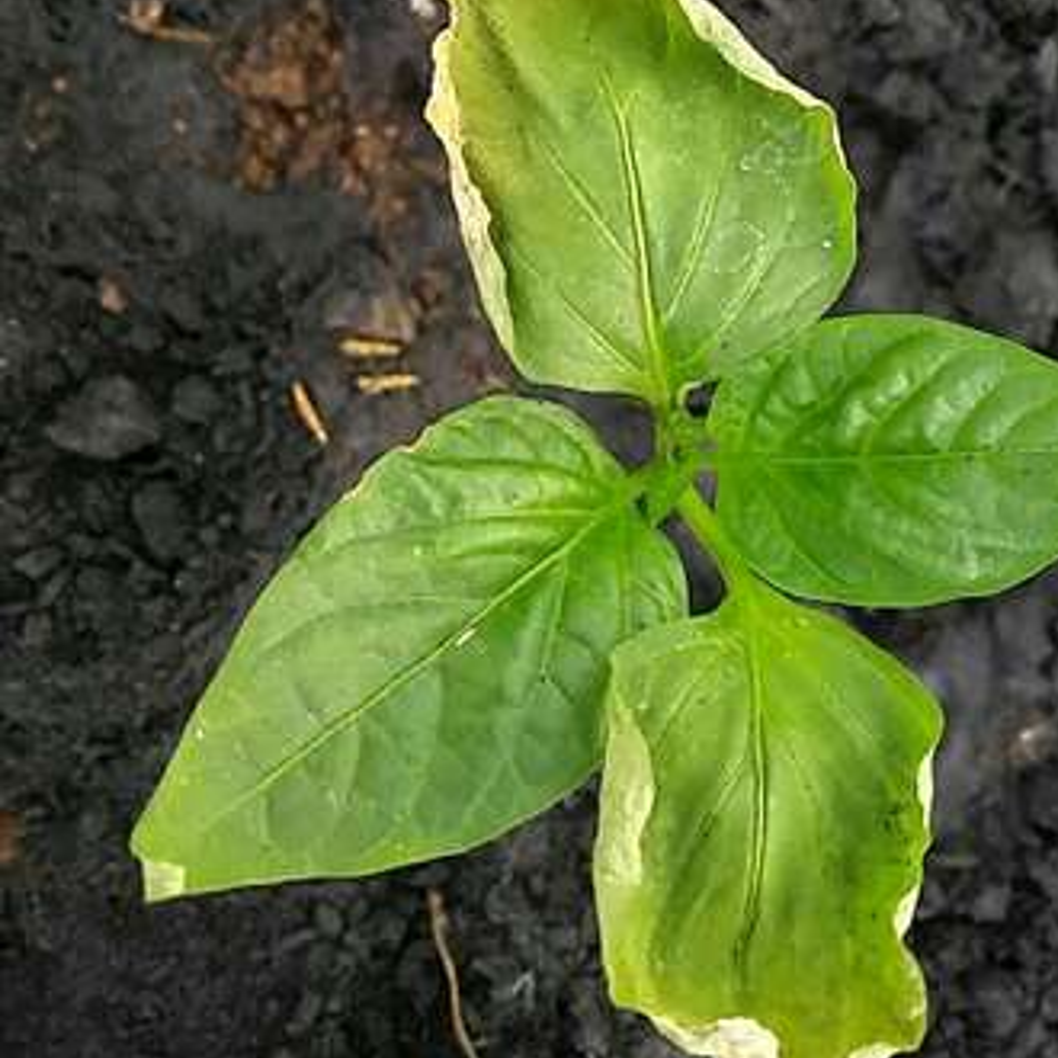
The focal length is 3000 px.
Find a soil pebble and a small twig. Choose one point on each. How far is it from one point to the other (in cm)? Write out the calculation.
Soil pebble: at (107, 421), depth ≈ 38.8 cm
Small twig: at (463, 1027), depth ≈ 39.6 cm
Offset across the image ≈ 9.2 cm
Depth offset = 39.6 - 38.8 = 0.8 cm
Distance = sqrt(offset across the image^2 + depth offset^2) = sqrt(9.2^2 + 0.8^2) = 9.2 cm
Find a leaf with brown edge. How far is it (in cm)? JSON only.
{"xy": [771, 880], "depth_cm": 31.6}
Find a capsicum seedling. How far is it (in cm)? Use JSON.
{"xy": [585, 581], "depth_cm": 32.5}
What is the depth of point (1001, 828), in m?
0.421
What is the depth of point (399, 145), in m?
0.401
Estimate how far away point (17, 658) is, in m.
0.389
